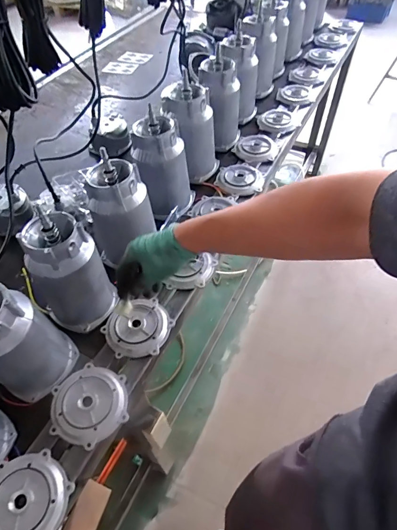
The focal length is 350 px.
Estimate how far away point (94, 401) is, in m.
0.582
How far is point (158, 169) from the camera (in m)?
0.760
